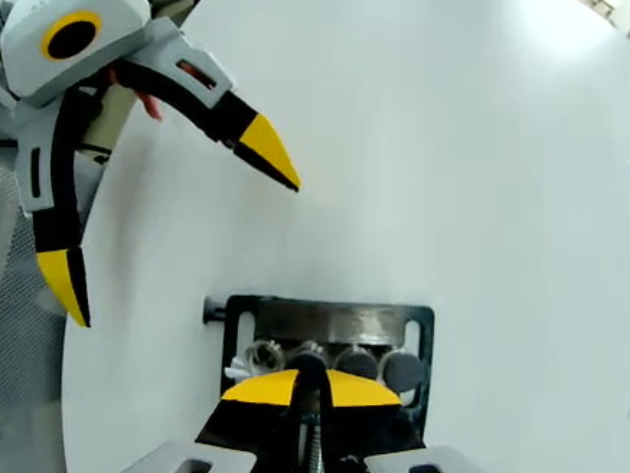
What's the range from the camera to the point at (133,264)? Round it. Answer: 0.21 metres.
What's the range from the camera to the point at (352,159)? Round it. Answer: 0.22 metres.
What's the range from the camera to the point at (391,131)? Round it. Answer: 0.23 metres.
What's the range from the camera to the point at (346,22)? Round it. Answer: 0.26 metres.
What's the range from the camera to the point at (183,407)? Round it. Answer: 0.18 metres.
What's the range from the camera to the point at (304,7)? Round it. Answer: 0.27 metres.
